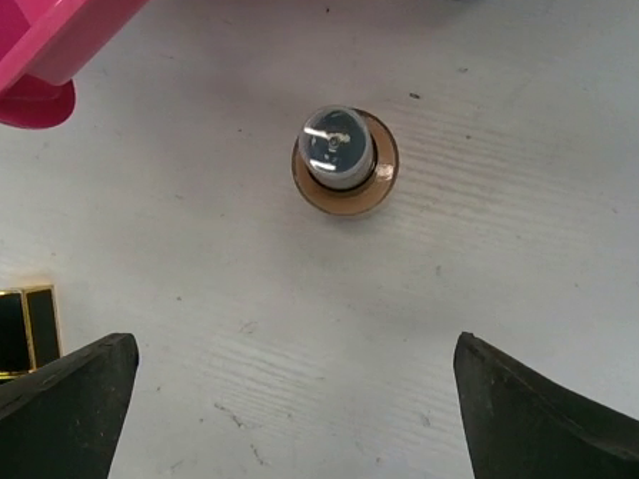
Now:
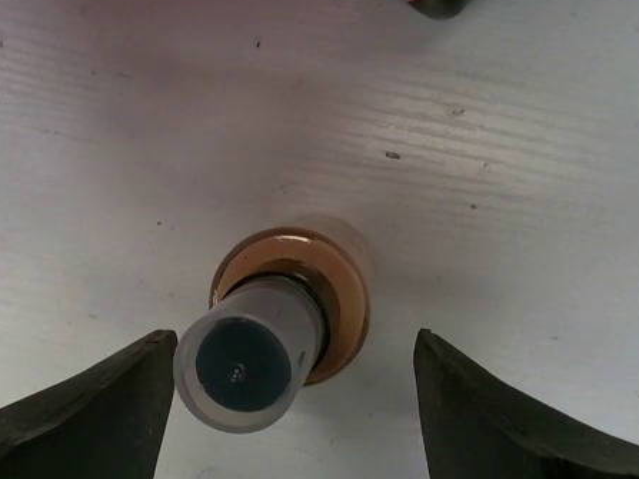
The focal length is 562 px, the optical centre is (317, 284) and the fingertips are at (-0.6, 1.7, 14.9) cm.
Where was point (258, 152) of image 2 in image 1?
[319, 85]
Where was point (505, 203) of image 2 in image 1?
[490, 137]
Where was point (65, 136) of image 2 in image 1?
[177, 61]
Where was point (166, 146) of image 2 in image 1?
[252, 75]
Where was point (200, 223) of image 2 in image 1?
[271, 133]
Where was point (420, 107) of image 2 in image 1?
[437, 65]
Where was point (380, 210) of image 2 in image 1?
[402, 134]
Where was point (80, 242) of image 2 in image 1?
[177, 139]
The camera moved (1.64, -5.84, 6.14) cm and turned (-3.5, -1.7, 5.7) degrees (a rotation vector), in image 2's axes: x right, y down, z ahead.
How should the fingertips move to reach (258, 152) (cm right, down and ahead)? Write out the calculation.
Same point in image 1: (319, 85)
Lens distortion: small
With the camera's turn undone = (319, 85) rotated by (3.5, 1.7, -5.7) degrees = (314, 45)
Shift in y = 45 - 152 = -107 px
Pixels from centre = 45 - 284 = -239 px
Depth = (focal length · move down - pixels from centre · move ahead) / shift = (562 · (-5.84) - (-239) · 6.14) / (-107) = (-3282.08 - (-1467.46)) / (-107) = -1814.62 / (-107) = 17.0 cm
Right of the camera = (x - centre x) · depth / focal length = (258 - 317) · 17.0 / 562 = -1.8 cm
Down from the camera = (y - centre y) · depth / focal length = (152 - 284) · 17.0 / 562 = -4.0 cm
From the fingertips = (right, down, depth) - fingertips = (-1.8, -4.0, 17.0) - (-0.6, 1.7, 14.9) = (-1.2, -5.7, 2.1) cm
Would the fingertips close on that exact spot? no
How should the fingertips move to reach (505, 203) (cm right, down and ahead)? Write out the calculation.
Same point in image 1: (490, 137)
Lens distortion: small
With the camera's turn undone = (490, 137) rotated by (3.5, 1.7, -5.7) degrees = (494, 80)
Shift in y = 80 - 203 = -123 px
Pixels from centre = 80 - 284 = -204 px
Depth = (focal length · move down - pixels from centre · move ahead) / shift = (562 · (-5.84) - (-204) · 6.14) / (-123) = (-3282.08 - (-1252.56)) / (-123) = -2029.52 / (-123) = 16.5 cm
Right of the camera = (x - centre x) · depth / focal length = (505 - 317) · 16.5 / 562 = 5.5 cm
Down from the camera = (y - centre y) · depth / focal length = (203 - 284) · 16.5 / 562 = -2.4 cm
From the fingertips = (right, down, depth) - fingertips = (5.5, -2.4, 16.5) - (-0.6, 1.7, 14.9) = (6.1, -4.1, 1.6) cm
Would the fingertips close on that exact spot? no
